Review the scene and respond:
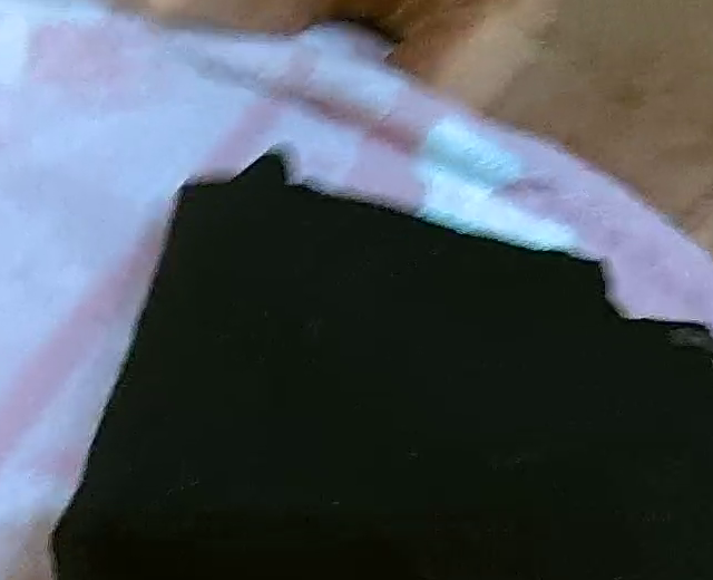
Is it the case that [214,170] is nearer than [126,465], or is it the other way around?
[126,465]

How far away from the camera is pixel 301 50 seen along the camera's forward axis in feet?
0.88

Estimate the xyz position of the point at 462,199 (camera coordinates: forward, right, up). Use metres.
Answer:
(0.263, 0.042, 0.036)

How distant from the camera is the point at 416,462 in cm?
17.3

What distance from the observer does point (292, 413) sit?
0.17 metres

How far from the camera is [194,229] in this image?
0.20 m

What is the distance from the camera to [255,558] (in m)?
0.14

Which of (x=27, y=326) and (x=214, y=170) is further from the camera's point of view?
(x=214, y=170)

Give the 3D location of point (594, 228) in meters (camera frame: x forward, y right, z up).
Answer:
(0.287, 0.104, 0.031)

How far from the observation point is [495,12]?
0.27 meters

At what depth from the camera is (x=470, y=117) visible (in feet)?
0.93

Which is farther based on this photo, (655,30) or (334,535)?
(655,30)

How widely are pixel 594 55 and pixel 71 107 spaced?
0.660 feet

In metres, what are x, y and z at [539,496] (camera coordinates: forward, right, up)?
(0.184, 0.054, -0.054)

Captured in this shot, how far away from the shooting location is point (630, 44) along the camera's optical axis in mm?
253

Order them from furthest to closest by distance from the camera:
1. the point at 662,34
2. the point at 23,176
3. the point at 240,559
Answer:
the point at 662,34, the point at 23,176, the point at 240,559

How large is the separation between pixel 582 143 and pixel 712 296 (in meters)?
0.09

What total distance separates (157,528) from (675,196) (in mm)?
275

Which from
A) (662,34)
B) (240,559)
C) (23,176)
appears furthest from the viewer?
(662,34)

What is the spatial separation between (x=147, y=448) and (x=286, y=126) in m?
0.14

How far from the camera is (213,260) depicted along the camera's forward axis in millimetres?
190

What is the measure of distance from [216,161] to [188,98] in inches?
1.20

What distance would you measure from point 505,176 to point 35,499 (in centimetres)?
21.9
